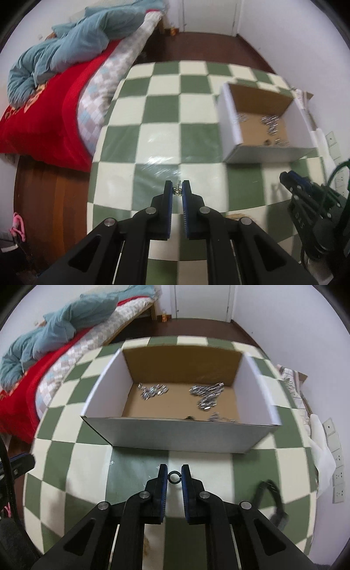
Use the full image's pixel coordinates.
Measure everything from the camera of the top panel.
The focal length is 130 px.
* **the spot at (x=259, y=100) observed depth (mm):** 222
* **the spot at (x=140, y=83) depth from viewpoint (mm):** 310
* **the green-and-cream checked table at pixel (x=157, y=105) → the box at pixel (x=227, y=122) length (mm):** 154
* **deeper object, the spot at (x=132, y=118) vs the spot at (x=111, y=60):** spot at (x=111, y=60)
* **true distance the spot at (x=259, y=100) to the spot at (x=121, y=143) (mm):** 285
